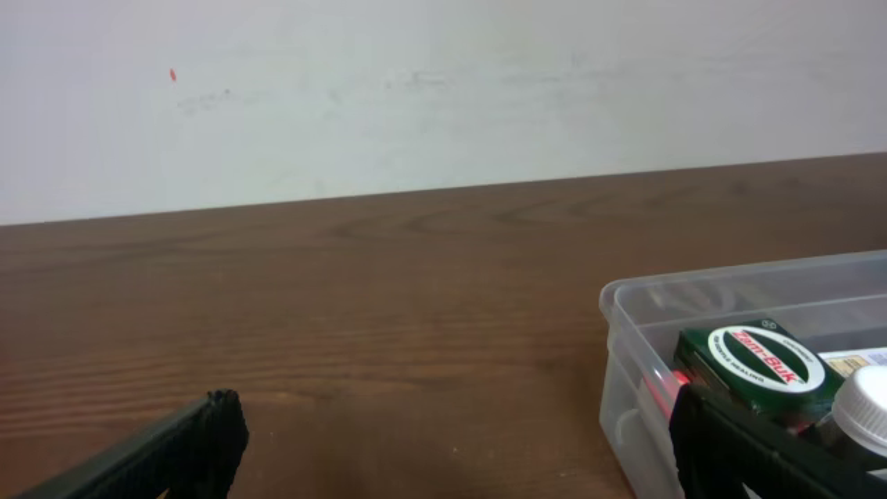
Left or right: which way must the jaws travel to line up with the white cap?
right

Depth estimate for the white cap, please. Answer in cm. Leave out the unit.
16.2

